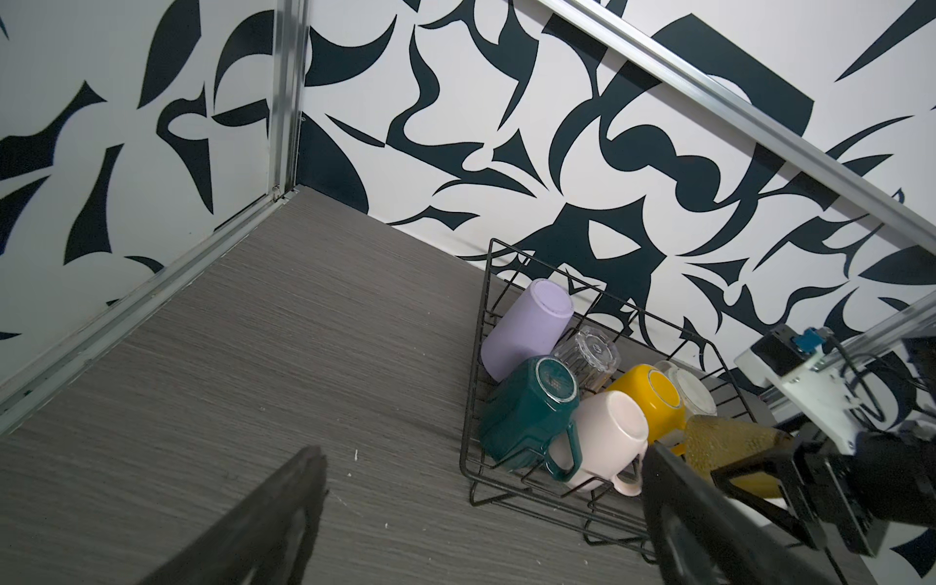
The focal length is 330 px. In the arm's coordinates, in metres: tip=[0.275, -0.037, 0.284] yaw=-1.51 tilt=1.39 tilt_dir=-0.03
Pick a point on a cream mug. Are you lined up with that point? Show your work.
Cream mug: at (609, 417)
Spot straight below the gripper: below the image
Error right in the image ≈ 0.216 m
Error up in the image ≈ 0.139 m
Image right, in the arm's axes = (cos(yaw), sin(yaw)) = (cos(-1.51), sin(-1.51)) = (0.061, -0.998)
Image up, in the arm's axes = (-sin(yaw), cos(yaw)) = (0.998, 0.061)
Move = error right · image right + error up · image up = 0.216 · (0.061, -0.998) + 0.139 · (0.998, 0.061) = (0.152, -0.207) m
Goal = tip + move = (0.275, -0.037) + (0.152, -0.207) = (0.427, -0.244) m
Distance to move = √(0.152² + (-0.207)²) = 0.257 m
Lined up (within 0.02 m)? 0.257 ≥ 0.02, so no
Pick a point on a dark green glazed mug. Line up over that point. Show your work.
Dark green glazed mug: at (534, 400)
Spot straight below the gripper: below the image
Error right in the image ≈ 0.125 m
Error up in the image ≈ 0.136 m
Image right, in the arm's axes = (cos(yaw), sin(yaw)) = (cos(-1.51), sin(-1.51)) = (0.061, -0.998)
Image up, in the arm's axes = (-sin(yaw), cos(yaw)) = (0.998, 0.061)
Move = error right · image right + error up · image up = 0.125 · (0.061, -0.998) + 0.136 · (0.998, 0.061) = (0.143, -0.116) m
Goal = tip + move = (0.275, -0.037) + (0.143, -0.116) = (0.418, -0.153) m
Distance to move = √(0.143² + (-0.116)²) = 0.184 m
Lined up to begin with (within 0.02 m)? 0.184 ≥ 0.02, so no
